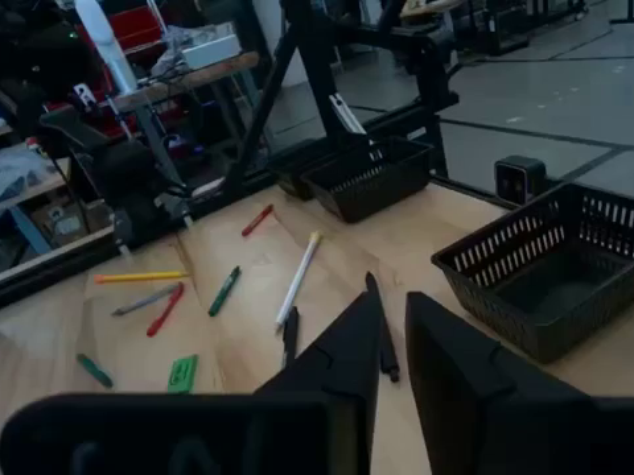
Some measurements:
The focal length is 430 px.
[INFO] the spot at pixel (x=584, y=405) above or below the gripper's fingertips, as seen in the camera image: Below.
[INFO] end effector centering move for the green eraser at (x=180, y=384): Left 6.5 inches, down 7.2 inches.
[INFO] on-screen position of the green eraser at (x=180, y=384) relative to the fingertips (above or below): Below.
